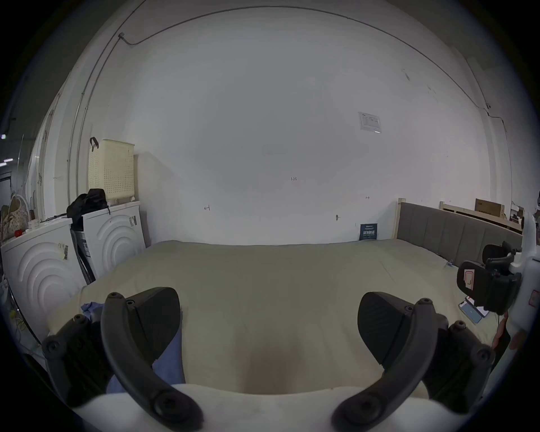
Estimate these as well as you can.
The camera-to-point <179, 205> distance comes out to 44.2 in.
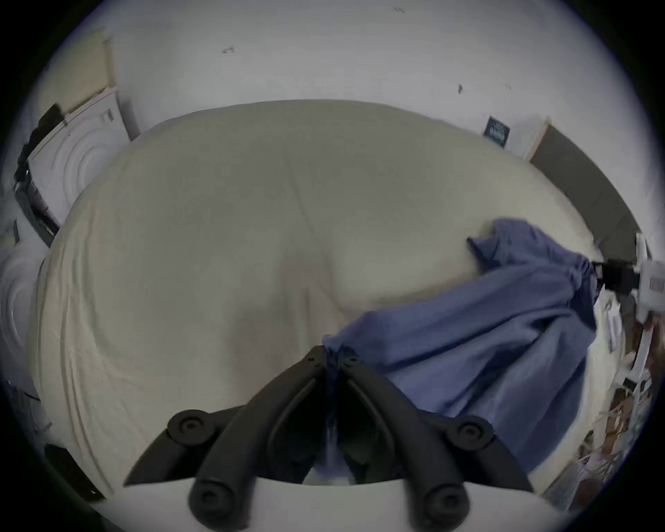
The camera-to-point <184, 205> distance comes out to 7.5 in.
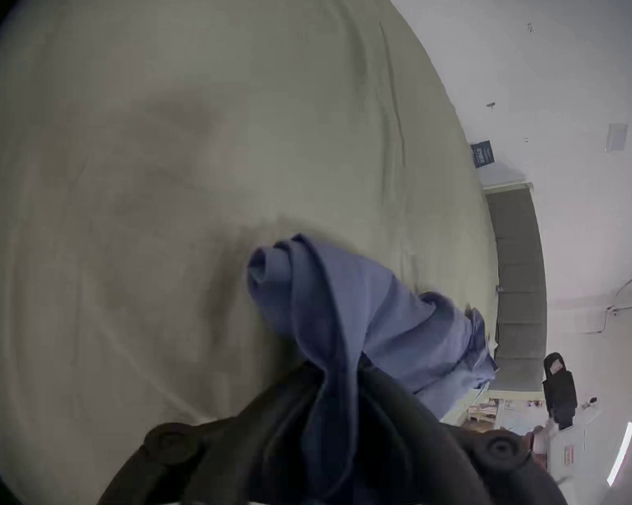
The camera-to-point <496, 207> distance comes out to 40.4 in.
